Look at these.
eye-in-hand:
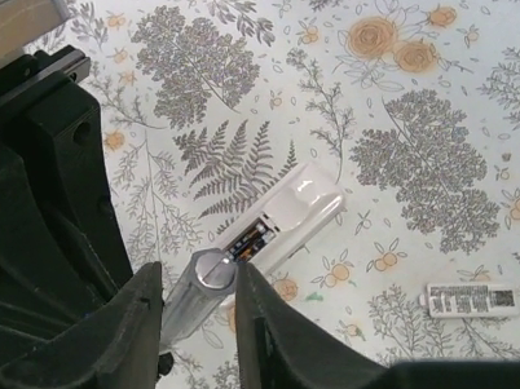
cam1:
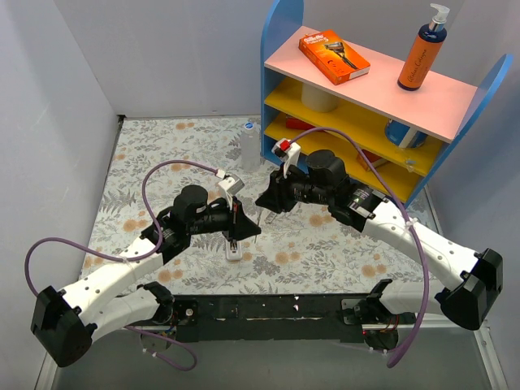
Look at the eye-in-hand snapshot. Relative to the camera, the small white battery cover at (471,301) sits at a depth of 33.8 centimeters.
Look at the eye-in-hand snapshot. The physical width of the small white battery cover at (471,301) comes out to 2.2 centimeters.
